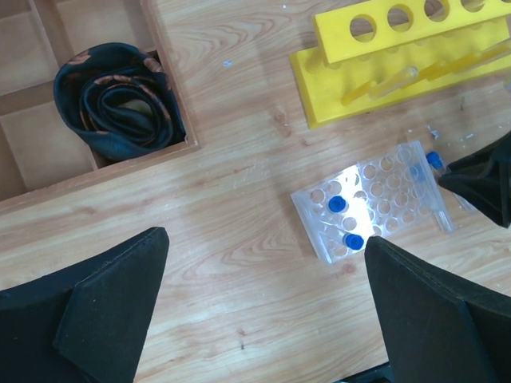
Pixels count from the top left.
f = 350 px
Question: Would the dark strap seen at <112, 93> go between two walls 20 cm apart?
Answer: Yes.

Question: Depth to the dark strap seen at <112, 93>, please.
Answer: 28.3 cm.

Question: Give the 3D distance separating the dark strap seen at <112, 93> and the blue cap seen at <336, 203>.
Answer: 20.4 cm.

